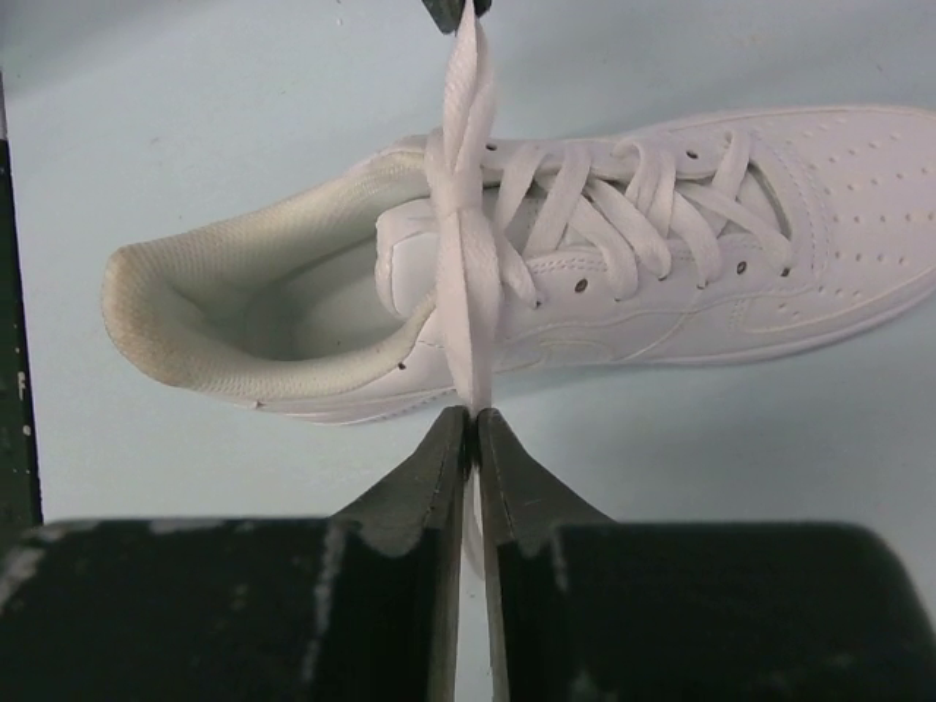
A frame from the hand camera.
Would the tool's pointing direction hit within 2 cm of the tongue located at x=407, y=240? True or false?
false
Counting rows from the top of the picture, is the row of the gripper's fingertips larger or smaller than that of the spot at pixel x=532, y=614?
smaller
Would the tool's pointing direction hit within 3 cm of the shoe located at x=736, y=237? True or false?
false
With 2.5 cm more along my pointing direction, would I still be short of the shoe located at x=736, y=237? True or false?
true
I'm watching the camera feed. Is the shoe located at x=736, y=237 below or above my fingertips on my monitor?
above
